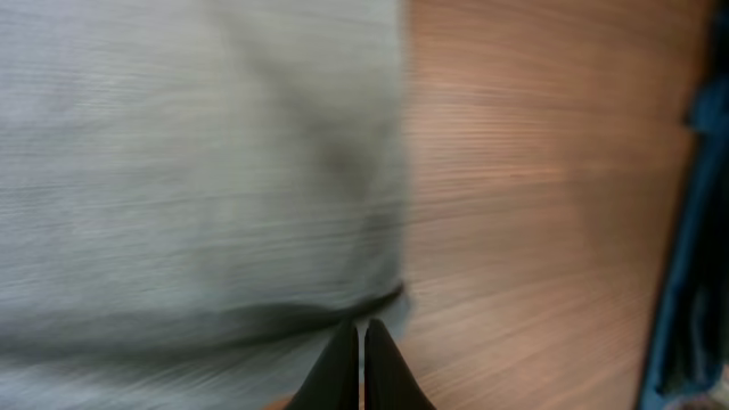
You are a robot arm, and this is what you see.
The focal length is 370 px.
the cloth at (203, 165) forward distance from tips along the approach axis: 6.7 cm
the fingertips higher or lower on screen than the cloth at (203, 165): lower
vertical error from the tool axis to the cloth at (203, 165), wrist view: up: 2.2 cm
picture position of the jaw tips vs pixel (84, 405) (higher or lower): higher
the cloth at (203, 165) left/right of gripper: left
